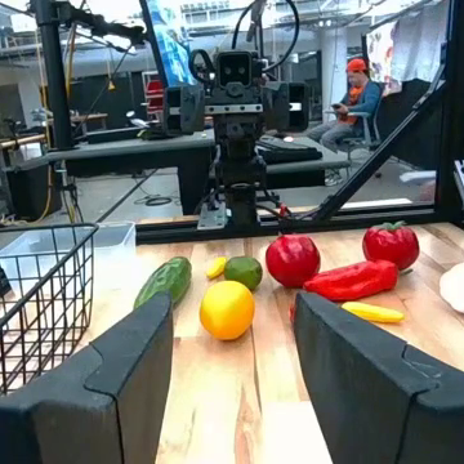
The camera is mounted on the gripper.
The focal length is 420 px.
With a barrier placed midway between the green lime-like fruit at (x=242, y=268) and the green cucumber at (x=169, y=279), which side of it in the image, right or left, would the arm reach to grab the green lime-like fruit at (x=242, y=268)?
right
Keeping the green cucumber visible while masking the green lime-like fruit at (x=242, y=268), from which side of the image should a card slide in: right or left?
right
